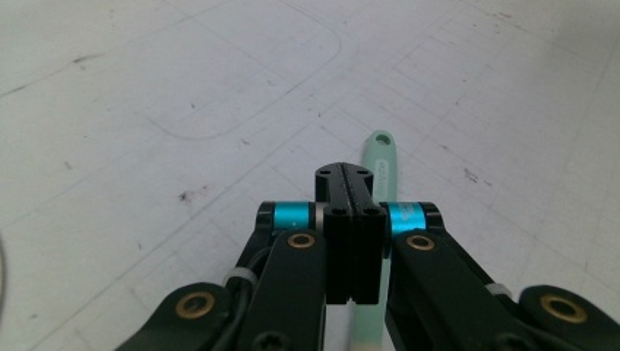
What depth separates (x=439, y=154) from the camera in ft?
0.584

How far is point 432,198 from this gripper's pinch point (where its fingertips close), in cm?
7.0

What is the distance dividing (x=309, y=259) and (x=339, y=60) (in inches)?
7.17

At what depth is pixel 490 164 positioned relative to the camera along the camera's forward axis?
0.178 m

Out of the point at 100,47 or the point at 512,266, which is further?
the point at 100,47

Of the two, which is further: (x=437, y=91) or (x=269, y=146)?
(x=437, y=91)

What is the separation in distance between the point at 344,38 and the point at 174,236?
180mm

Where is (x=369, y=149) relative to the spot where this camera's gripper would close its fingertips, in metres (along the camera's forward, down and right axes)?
(0.057, -0.021, 0.022)

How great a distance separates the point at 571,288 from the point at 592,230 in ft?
0.134

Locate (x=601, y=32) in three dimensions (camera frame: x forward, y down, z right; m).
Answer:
(0.288, -0.130, 0.266)

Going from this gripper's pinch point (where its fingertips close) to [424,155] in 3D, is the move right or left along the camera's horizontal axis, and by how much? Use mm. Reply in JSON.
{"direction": "right", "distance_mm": 54}

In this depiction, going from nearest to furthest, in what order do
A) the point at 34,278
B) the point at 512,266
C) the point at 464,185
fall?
the point at 34,278 < the point at 512,266 < the point at 464,185

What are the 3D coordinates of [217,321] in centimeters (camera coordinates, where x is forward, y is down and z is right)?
(4.9, 2.3, -1.5)

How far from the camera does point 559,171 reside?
18.1 centimetres

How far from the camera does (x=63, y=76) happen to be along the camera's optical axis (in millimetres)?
178

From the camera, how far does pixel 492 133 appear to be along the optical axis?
0.192 m

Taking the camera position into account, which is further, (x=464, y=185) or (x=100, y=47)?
(x=100, y=47)

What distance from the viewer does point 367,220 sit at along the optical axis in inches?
2.88

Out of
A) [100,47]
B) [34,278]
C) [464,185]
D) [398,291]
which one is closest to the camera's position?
[398,291]

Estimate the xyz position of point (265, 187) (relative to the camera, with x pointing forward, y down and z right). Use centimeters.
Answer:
(15.2, 0.6, -2.1)

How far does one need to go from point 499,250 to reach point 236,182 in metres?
0.128

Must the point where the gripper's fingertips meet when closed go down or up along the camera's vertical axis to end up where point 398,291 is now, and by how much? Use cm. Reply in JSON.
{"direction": "down", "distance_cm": 1.8}

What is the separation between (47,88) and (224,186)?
11.8cm

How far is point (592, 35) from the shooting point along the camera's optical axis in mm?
283

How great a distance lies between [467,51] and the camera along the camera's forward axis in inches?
9.54

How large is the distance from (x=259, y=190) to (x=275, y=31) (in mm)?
135

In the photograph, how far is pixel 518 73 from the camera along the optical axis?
0.766ft
